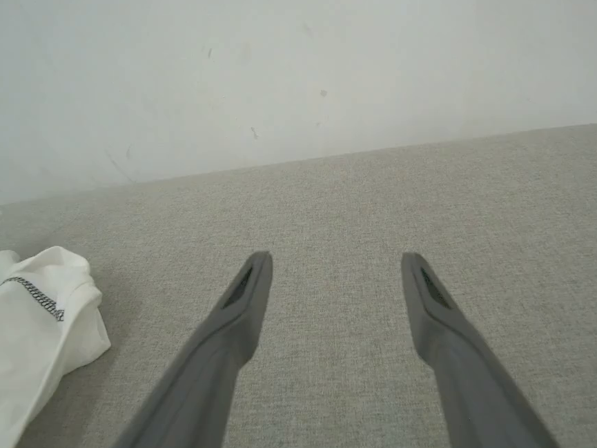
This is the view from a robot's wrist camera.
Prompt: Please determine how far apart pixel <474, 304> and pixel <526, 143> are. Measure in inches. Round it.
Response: 11

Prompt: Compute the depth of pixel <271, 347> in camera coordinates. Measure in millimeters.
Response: 210

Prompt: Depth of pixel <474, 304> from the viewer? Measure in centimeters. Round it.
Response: 20

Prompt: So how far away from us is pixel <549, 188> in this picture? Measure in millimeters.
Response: 282

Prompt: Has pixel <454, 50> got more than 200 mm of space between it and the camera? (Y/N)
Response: Y.

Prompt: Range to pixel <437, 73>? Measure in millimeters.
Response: 493

